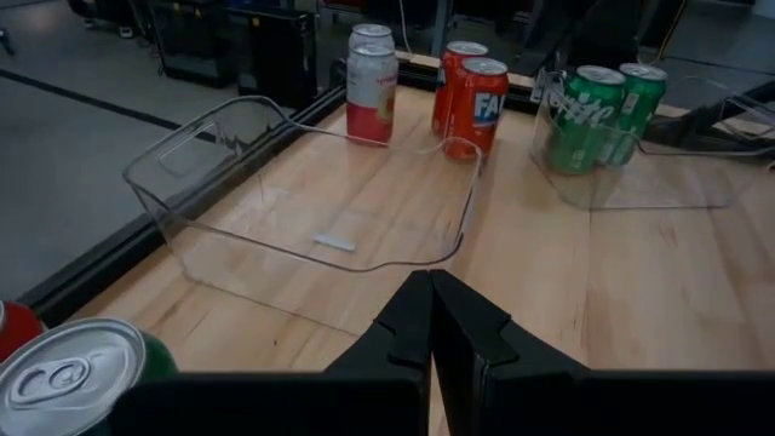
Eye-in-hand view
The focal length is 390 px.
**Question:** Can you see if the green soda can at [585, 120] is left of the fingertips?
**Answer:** No.

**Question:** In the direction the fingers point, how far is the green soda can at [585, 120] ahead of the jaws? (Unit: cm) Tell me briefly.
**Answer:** Approx. 37.2 centimeters.

